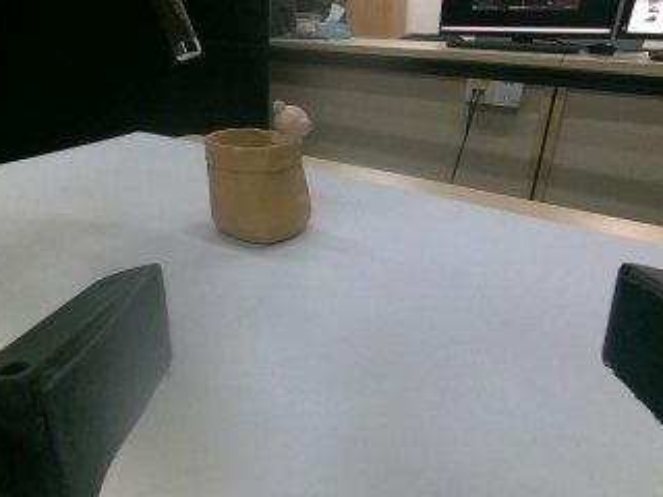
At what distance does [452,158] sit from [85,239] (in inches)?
52.77

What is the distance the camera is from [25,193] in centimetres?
45.7

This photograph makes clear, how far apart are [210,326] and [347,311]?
8.3 centimetres

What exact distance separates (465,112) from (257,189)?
1267mm

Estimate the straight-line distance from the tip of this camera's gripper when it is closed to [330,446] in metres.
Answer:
0.114

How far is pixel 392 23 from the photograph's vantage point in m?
2.137

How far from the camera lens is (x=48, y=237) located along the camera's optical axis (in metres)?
0.371

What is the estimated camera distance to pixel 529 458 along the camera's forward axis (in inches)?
7.41

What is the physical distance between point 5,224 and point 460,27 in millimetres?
1729

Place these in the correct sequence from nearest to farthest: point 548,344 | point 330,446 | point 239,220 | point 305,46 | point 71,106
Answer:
point 330,446 → point 548,344 → point 239,220 → point 71,106 → point 305,46

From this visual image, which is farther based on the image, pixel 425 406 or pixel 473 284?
pixel 473 284

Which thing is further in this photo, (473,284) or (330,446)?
(473,284)

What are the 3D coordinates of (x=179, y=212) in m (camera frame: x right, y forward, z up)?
(-0.140, 0.419, 0.033)

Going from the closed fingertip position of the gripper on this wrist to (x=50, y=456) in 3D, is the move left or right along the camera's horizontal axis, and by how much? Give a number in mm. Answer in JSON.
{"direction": "left", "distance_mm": 47}

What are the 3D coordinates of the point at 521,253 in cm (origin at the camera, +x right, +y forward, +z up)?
(15.1, 35.2, -0.4)

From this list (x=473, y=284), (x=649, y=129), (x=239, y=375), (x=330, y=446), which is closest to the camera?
(x=330, y=446)

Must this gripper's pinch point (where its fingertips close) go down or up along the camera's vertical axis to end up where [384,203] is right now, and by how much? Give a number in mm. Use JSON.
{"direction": "up", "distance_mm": 52}

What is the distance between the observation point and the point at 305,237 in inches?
14.75

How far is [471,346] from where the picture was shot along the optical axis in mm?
253

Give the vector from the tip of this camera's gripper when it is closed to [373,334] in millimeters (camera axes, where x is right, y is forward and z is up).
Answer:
(13, 151, -42)

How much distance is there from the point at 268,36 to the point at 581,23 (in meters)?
1.037

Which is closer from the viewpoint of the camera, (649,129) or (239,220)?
(239,220)

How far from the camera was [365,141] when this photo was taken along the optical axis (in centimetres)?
166.9

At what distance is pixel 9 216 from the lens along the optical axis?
409 mm

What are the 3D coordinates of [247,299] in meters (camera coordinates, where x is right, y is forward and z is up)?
(-0.054, 0.294, -0.033)

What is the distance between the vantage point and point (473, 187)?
1528 millimetres

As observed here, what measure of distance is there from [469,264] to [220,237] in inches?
7.86
